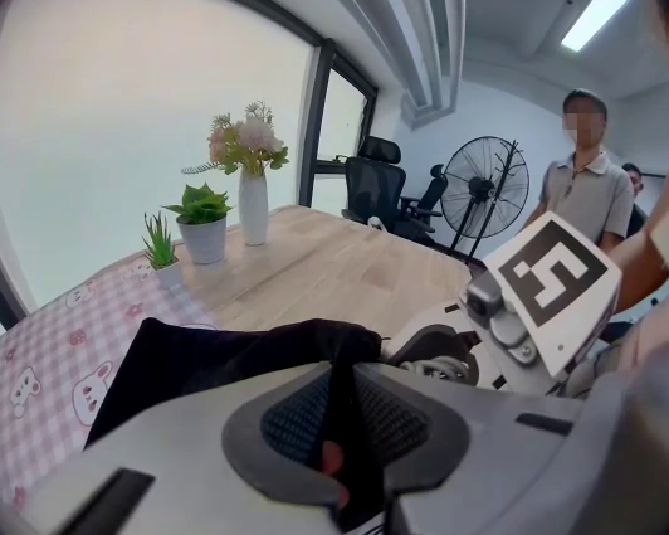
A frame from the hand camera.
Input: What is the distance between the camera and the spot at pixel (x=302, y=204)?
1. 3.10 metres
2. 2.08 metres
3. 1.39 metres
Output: 3
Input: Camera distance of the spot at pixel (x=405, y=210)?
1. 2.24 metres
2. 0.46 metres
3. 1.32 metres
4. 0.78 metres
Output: 1
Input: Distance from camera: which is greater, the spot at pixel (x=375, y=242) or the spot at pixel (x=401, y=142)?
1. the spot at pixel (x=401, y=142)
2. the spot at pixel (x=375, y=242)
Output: 1
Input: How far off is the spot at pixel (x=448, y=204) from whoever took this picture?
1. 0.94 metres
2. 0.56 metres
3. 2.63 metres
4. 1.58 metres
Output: 4
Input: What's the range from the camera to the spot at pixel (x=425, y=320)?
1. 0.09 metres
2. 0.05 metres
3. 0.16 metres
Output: 3
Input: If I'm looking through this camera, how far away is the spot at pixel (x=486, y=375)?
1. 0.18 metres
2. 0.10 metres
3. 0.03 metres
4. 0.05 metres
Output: 2
